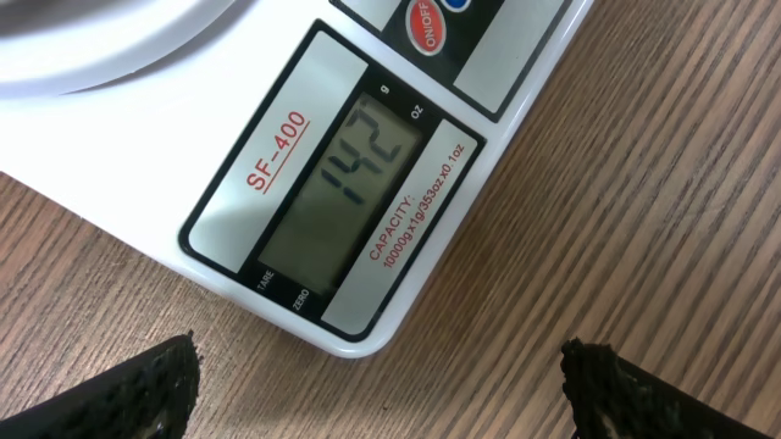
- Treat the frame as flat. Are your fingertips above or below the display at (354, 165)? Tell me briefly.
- In the frame, the fingertips are below the display at (354, 165).
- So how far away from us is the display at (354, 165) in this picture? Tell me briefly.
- Somewhere near 4.1 inches.
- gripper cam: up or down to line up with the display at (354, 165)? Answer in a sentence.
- Camera frame says up.
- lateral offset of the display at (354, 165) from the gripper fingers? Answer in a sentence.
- I'd say 0.4 inches to the left.
